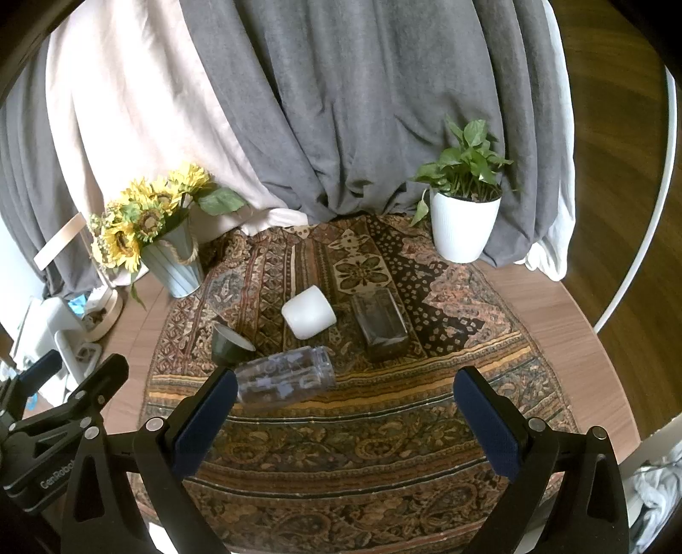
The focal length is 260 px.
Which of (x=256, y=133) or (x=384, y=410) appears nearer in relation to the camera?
(x=384, y=410)

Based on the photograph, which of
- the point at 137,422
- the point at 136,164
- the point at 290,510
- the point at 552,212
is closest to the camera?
the point at 290,510

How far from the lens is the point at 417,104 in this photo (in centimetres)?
40.8

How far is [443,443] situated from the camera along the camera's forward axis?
0.265m

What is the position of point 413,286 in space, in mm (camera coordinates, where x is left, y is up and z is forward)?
(-125, 12, 469)

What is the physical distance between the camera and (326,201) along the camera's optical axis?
0.561 meters

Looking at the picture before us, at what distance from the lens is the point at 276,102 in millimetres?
366

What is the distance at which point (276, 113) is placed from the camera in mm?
378

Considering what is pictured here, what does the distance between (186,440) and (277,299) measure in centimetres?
42.6

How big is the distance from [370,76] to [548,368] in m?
0.544

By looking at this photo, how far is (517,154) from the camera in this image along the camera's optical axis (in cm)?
33.5

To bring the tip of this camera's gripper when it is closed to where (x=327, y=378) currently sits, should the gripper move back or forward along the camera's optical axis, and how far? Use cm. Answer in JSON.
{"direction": "forward", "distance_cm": 18.1}

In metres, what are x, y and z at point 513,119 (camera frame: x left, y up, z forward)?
(-0.283, 0.289, 0.299)

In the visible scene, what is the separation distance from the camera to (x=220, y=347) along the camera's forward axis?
0.347 metres

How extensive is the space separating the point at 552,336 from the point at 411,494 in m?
0.342

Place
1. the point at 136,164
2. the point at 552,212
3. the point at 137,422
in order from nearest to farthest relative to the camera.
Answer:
the point at 137,422, the point at 552,212, the point at 136,164

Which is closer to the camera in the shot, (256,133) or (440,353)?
(440,353)

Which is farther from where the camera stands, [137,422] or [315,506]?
[137,422]

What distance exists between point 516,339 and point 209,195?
63.1 centimetres

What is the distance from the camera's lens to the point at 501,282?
44.9 cm

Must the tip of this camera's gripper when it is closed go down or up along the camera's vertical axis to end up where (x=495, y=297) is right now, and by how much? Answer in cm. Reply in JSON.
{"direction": "up", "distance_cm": 2.8}

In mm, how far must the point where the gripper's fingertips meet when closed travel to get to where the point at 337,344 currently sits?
268

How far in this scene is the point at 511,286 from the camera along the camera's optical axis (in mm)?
439

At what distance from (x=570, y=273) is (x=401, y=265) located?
379 millimetres

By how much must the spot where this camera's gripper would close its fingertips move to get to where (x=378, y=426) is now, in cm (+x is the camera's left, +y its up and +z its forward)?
(-4.1, -12.9, 16.6)

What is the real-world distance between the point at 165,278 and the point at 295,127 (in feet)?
1.338

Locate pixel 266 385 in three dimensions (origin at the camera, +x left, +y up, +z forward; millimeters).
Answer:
(97, -114, 300)
